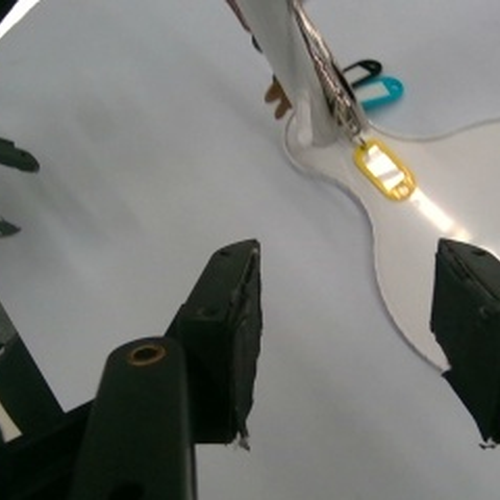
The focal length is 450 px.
The actual length of the yellow tag near (380, 163) is close to 4.6 cm.
Width-wise, the yellow tag near (380, 163) comes in at 2.2 cm.
The camera is separated from the yellow tag near (380, 163) by 30.6 cm.
